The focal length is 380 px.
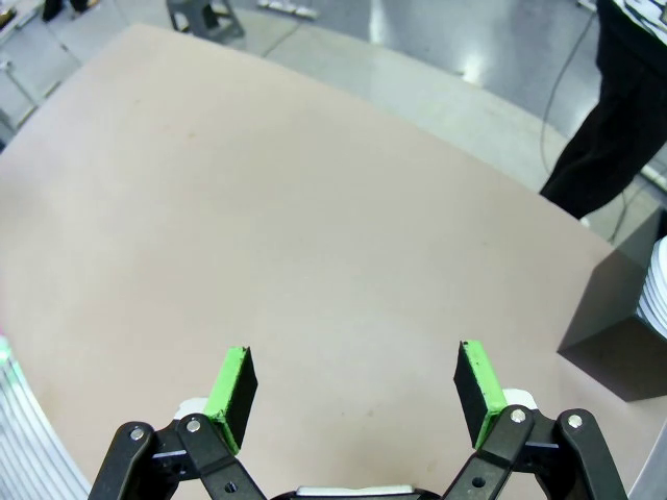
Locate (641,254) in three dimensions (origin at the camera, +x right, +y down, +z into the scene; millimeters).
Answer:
(251, -2, 237)

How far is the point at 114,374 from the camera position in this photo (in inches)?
14.82

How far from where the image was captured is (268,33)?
2.068 m

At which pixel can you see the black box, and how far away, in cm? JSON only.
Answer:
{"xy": [618, 331], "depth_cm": 22.6}

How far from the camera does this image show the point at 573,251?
0.366m

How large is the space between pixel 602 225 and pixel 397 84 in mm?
1165

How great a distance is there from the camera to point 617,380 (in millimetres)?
279

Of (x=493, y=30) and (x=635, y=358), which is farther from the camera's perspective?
(x=493, y=30)

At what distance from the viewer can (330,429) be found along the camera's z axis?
1.086ft

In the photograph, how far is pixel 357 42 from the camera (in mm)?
1910

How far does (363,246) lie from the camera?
1.312 feet

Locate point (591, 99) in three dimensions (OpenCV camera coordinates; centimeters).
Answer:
(137.6, -84.5, 156.8)

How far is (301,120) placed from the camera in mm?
483

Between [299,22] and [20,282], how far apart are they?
225.1 centimetres

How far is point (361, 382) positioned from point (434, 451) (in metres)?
0.096

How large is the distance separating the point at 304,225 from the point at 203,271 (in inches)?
4.97

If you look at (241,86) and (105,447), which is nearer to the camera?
(105,447)
